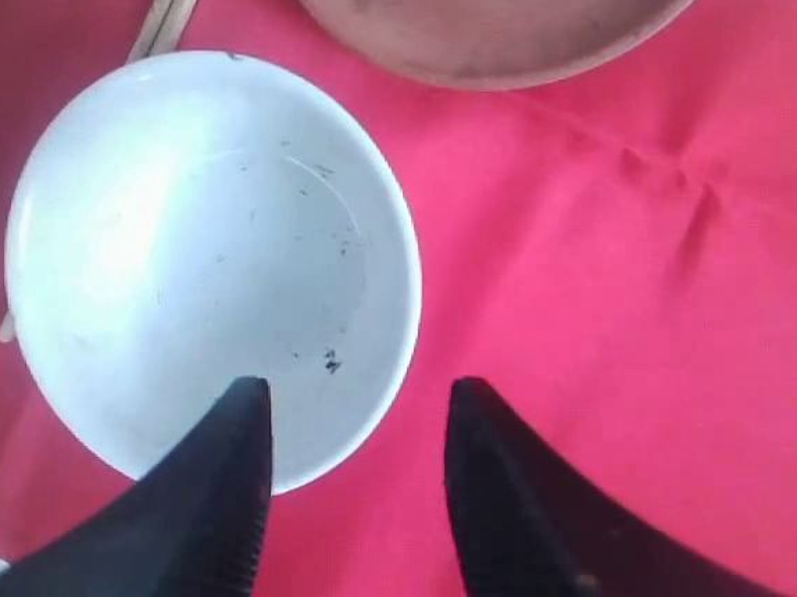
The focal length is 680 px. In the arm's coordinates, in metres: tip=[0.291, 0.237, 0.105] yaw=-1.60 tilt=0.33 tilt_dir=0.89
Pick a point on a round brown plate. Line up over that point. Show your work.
Round brown plate: at (489, 10)
Spot straight below the gripper: (418, 330)
Error right in the image: about 0.009 m
Error up in the image: about 0.088 m
Image right, in the arm's axes = (cos(yaw), sin(yaw)) = (cos(-1.60), sin(-1.60)) = (-0.029, -1.000)
Image up, in the arm's axes = (-sin(yaw), cos(yaw)) = (1.000, -0.029)
Move = error right * image right + error up * image up = 0.009 * (-0.029, -1.000) + 0.088 * (1.000, -0.029) = (0.088, -0.012) m
Target = tip + move = (0.291, 0.237) + (0.088, -0.012) = (0.379, 0.225) m
Distance to move = sqrt(0.088^2 + (-0.012)^2) = 0.089 m
Lined up to begin with (within 0.02 m)? 0.089 >= 0.02, so no
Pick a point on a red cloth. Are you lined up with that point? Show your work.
Red cloth: at (610, 225)
Spot straight below the gripper: (418, 330)
Error right in the image: about 0.050 m
Error up in the image: about 0.022 m
Image right, in the arm's axes = (cos(yaw), sin(yaw)) = (cos(-1.60), sin(-1.60)) = (-0.029, -1.000)
Image up, in the arm's axes = (-sin(yaw), cos(yaw)) = (1.000, -0.029)
Move = error right * image right + error up * image up = 0.050 * (-0.029, -1.000) + 0.022 * (1.000, -0.029) = (0.021, -0.051) m
Target = tip + move = (0.291, 0.237) + (0.021, -0.051) = (0.312, 0.186) m
Distance to move = sqrt(0.021^2 + (-0.051)^2) = 0.055 m
Lined up (within 0.02 m)? 0.055 >= 0.02, so no
